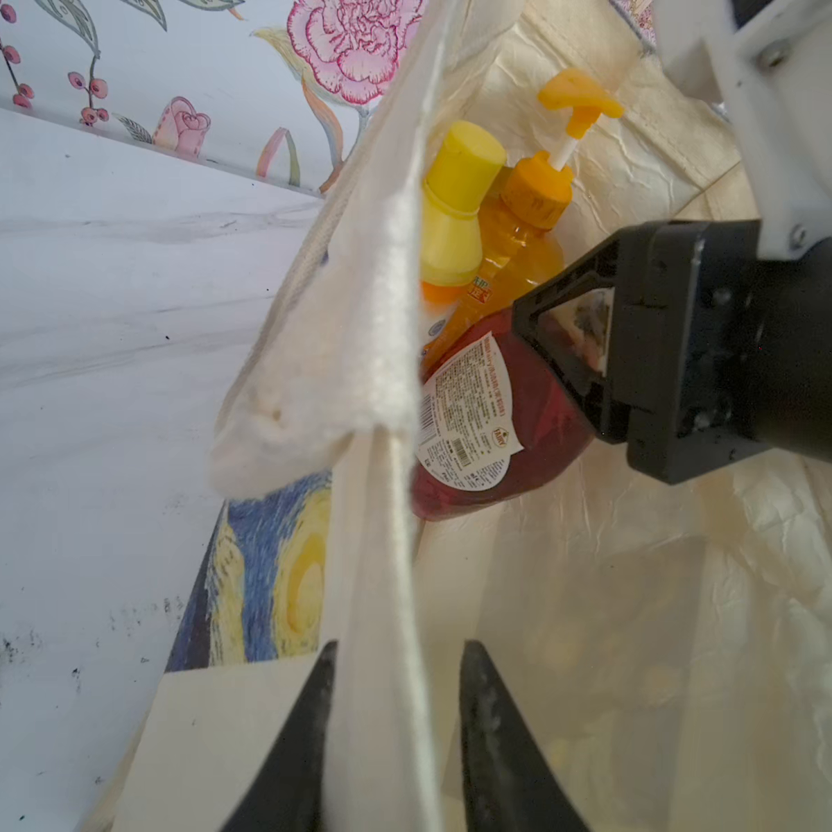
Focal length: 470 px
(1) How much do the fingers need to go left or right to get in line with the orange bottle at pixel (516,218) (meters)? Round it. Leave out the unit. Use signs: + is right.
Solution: 0.06
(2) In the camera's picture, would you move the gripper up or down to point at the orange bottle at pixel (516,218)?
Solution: up
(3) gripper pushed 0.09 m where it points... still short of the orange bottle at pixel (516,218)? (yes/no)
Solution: Yes.
